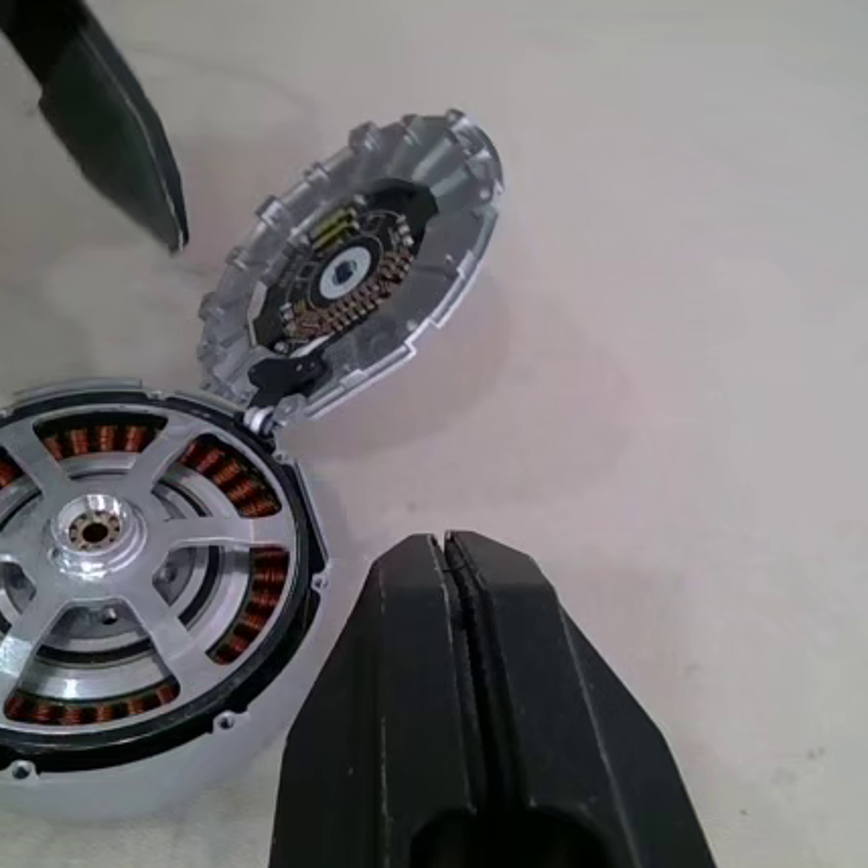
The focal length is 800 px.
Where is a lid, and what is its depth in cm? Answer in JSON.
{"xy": [359, 258], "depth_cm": 18.2}
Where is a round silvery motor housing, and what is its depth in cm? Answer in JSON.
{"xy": [92, 583], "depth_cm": 14.8}
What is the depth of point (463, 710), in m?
0.066
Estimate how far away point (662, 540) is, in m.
0.196
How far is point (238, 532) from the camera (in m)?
0.159
